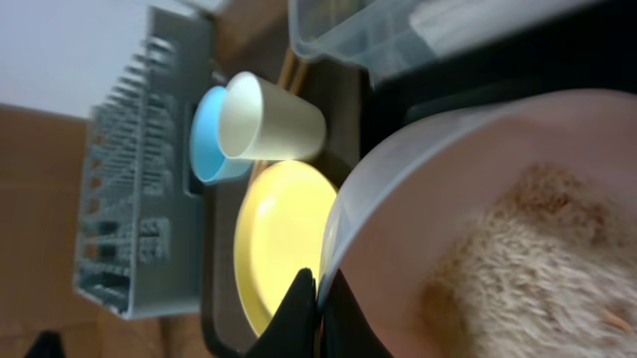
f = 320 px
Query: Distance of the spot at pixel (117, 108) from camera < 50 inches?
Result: yes
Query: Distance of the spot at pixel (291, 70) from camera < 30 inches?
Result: yes
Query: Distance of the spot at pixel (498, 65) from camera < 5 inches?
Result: no
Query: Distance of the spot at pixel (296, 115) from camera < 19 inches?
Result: yes
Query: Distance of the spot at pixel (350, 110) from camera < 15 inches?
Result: yes
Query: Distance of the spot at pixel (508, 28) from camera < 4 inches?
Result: no
